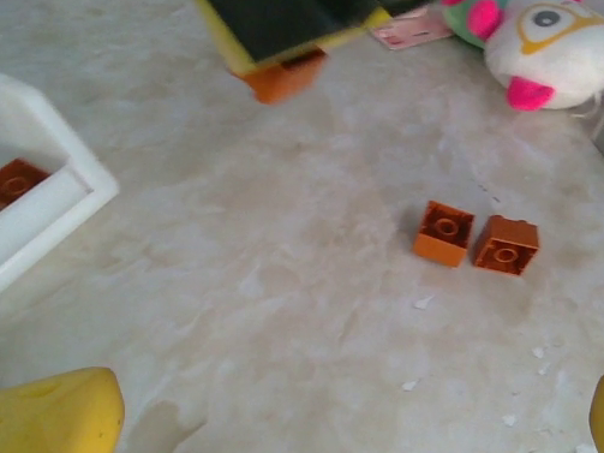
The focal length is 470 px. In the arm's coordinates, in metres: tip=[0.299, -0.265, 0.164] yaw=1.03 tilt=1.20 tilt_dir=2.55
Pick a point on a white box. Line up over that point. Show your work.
White box: at (24, 224)
Spot straight below the gripper: below the picture
Offset right in the picture: about -0.152 m
Offset up in the picture: about 0.120 m
Picture right, in the arm's axes = (cos(yaw), sin(yaw)) = (cos(1.03), sin(1.03)) = (0.515, 0.857)
Picture up, in the arm's axes = (-sin(yaw), cos(yaw)) = (-0.857, 0.515)
Move = offset right * picture right + offset up * picture up = -0.152 * (0.515, 0.857) + 0.120 * (-0.857, 0.515) = (-0.181, -0.068) m
Target = tip + move = (0.299, -0.265) + (-0.181, -0.068) = (0.118, -0.333) m
Length of the move = sqrt((-0.181)^2 + (-0.068)^2) = 0.193 m
Lined up already (within 0.02 m)? 0.193 >= 0.02, so no
